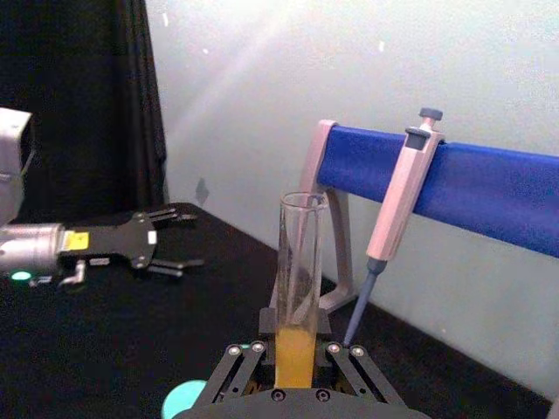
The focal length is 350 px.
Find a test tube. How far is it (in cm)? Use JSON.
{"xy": [301, 211], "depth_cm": 11.2}
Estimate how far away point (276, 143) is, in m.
0.630
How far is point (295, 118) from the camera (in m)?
0.581
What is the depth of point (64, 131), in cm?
90.2
